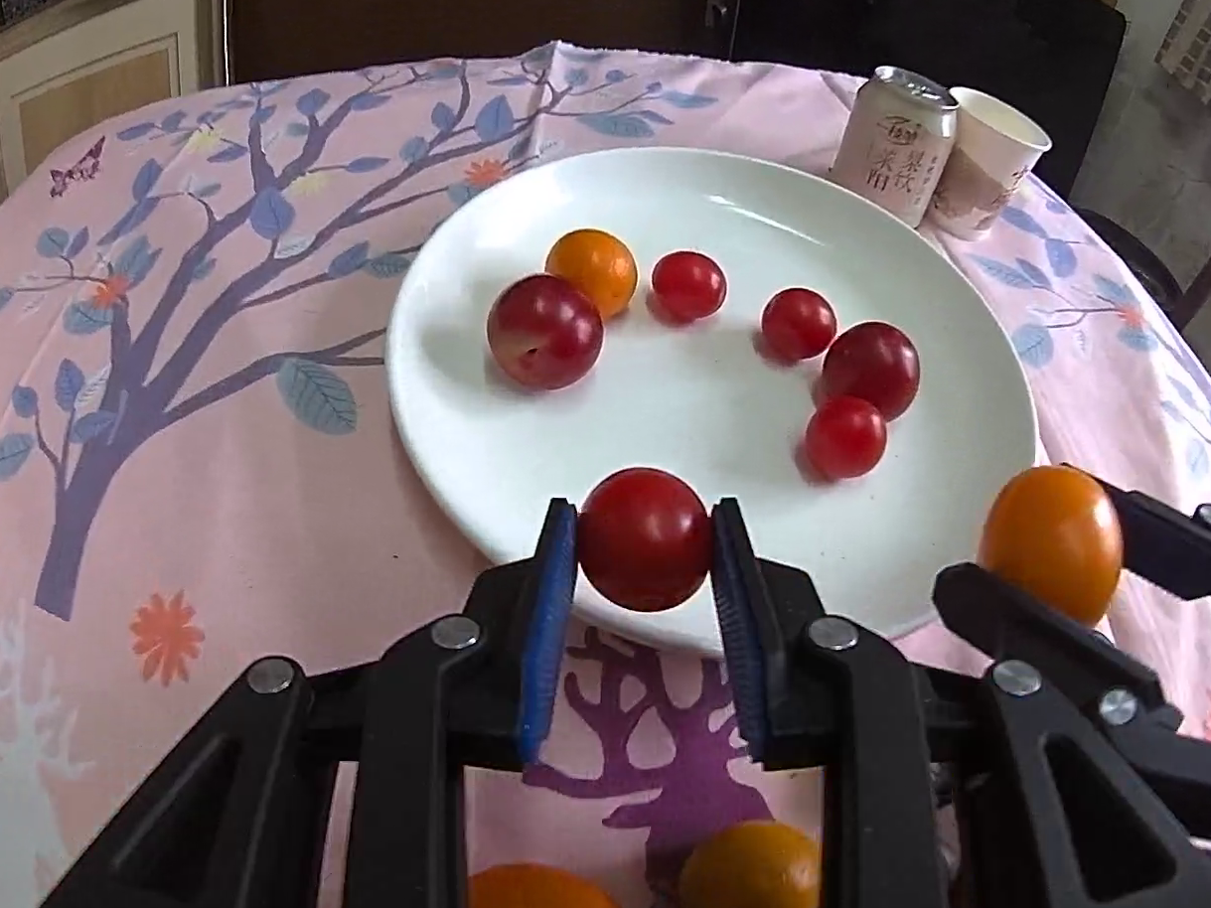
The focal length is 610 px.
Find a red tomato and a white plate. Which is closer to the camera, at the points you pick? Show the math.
Red tomato: at (641, 523), depth ≈ 11.3 cm
White plate: at (690, 401), depth ≈ 23.2 cm
Compare the depths: 11.3 < 23.2
Closer to the camera: red tomato
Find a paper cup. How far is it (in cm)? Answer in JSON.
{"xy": [999, 142], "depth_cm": 29.6}
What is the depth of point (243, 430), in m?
0.197
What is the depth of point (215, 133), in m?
0.330
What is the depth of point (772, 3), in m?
0.869
